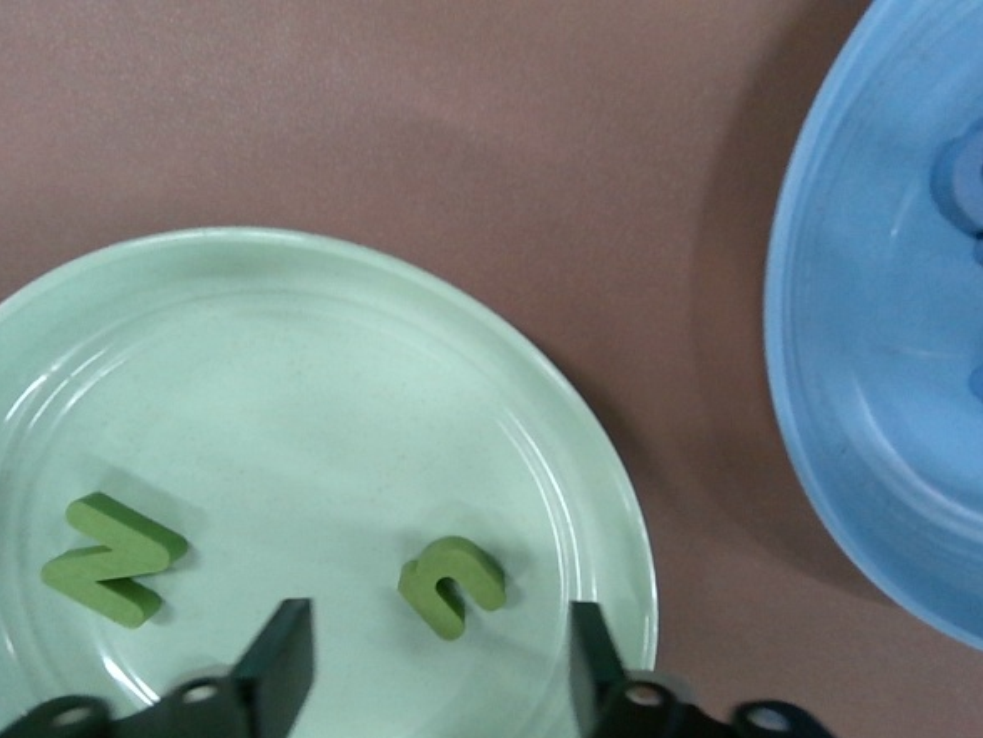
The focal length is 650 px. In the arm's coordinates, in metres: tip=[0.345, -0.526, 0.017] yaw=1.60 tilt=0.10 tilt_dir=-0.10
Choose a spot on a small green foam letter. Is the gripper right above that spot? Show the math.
Small green foam letter: pixel (453, 561)
Spot straight below the gripper: (443, 626)
Offset right in the picture ≈ 0.004 m
Offset up in the picture ≈ 0.019 m
Picture right, in the arm's axes = (cos(yaw), sin(yaw)) = (cos(1.60), sin(1.60)) = (-0.029, 1.000)
Picture up, in the arm's axes = (-sin(yaw), cos(yaw)) = (-1.000, -0.029)
Move = offset right · picture right + offset up · picture up = 0.004 · (-0.029, 1.000) + 0.019 · (-1.000, -0.029) = (-0.019, 0.003) m
New position = tip + move = (0.345, -0.526) + (-0.019, 0.003) = (0.326, -0.523) m
Distance to move = √((-0.019)² + 0.003²) = 0.019 m
Lined up (within 0.02 m)? 0.019 < 0.02, so yes
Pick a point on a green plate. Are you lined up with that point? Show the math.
Green plate: pixel (286, 394)
Spot straight below the gripper: (443, 626)
Offset right in the picture ≈ -0.040 m
Offset up in the picture ≈ 0.064 m
Picture right, in the arm's axes = (cos(yaw), sin(yaw)) = (cos(1.60), sin(1.60)) = (-0.029, 1.000)
Picture up, in the arm's axes = (-sin(yaw), cos(yaw)) = (-1.000, -0.029)
Move = offset right · picture right + offset up · picture up = -0.040 · (-0.029, 1.000) + 0.064 · (-1.000, -0.029) = (-0.063, -0.042) m
New position = tip + move = (0.345, -0.526) + (-0.063, -0.042) = (0.282, -0.568) m
Distance to move = √((-0.063)² + (-0.042)²) = 0.076 m
Lined up (within 0.02 m)? 0.076 ≥ 0.02, so no
